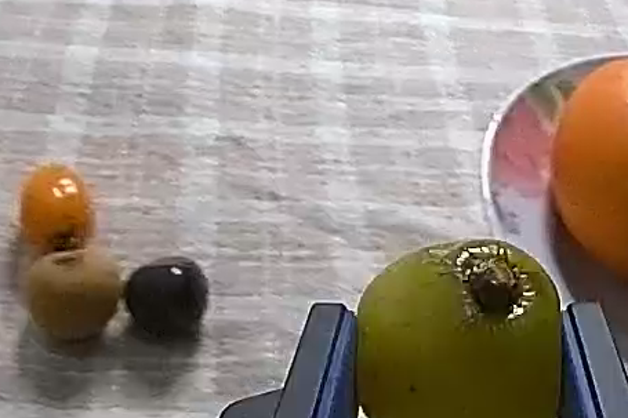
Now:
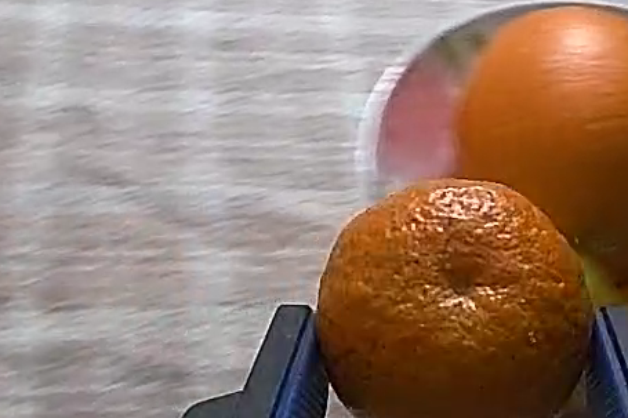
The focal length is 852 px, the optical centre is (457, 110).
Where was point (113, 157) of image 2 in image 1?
[266, 178]
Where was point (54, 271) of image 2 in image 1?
[223, 265]
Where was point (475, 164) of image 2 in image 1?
[563, 183]
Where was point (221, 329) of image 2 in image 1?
hidden
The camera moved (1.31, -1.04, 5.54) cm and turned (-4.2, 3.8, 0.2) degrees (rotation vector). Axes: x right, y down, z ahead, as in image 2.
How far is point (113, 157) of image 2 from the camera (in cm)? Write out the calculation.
In image 1: (266, 178)
Lens distortion: too large to triangulate
Depth ≈ 22.4 cm
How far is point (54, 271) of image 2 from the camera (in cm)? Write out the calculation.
In image 1: (223, 265)
Lens distortion: too large to triangulate
Depth ≈ 19.3 cm
